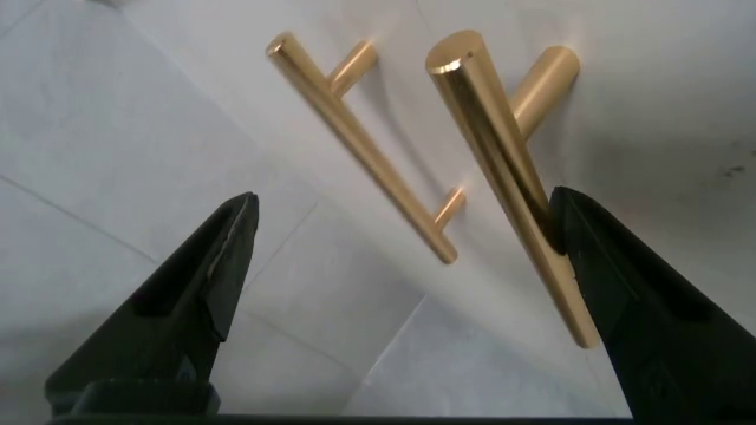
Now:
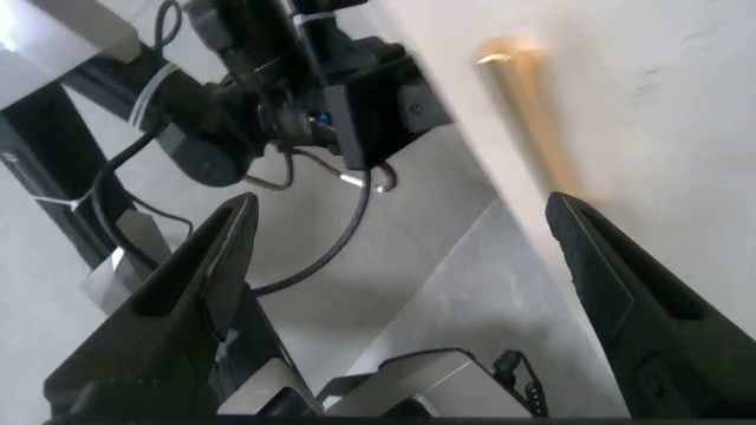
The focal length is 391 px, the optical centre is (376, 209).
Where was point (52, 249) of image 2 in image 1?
out of view
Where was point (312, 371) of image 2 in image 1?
out of view
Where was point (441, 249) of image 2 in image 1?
[366, 358]
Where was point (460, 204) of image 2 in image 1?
[385, 308]
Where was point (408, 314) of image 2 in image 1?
out of view
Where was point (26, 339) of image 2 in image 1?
out of view
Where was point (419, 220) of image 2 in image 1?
[337, 334]
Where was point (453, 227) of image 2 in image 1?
[379, 332]
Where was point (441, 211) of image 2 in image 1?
[363, 320]
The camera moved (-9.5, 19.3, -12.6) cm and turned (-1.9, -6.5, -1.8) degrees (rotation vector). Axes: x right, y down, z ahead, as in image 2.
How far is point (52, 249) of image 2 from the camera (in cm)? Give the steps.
Same point in image 1: out of view, so can't triangulate
Depth ≈ 63.4 cm
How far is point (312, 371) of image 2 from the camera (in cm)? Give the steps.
Same point in image 1: out of view, so can't triangulate
Depth ≈ 91.8 cm
